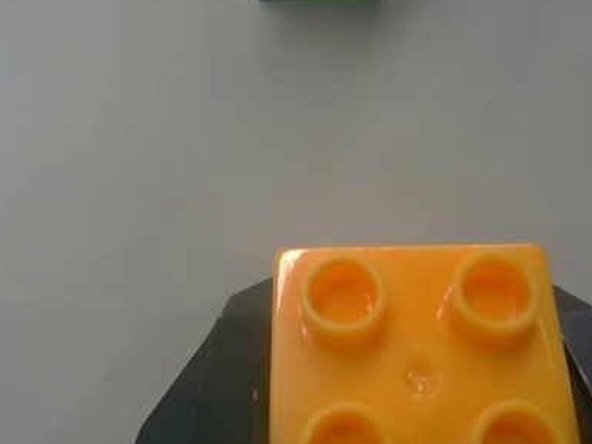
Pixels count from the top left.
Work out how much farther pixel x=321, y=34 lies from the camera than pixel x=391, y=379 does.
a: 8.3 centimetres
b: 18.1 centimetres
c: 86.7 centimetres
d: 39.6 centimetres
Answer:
a
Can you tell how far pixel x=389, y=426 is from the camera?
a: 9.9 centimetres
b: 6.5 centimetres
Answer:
b
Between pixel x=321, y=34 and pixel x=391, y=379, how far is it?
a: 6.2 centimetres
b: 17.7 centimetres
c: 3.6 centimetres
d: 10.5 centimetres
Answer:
d
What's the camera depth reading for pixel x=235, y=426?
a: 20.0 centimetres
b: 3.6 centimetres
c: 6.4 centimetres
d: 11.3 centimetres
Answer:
c
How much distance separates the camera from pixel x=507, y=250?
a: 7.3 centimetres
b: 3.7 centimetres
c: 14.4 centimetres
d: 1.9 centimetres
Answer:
a
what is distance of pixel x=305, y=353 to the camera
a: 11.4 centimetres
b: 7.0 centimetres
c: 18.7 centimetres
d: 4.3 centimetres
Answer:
b
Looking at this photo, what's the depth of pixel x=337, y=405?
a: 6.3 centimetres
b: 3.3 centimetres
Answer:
a
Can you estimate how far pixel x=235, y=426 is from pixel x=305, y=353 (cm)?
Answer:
1.2 centimetres
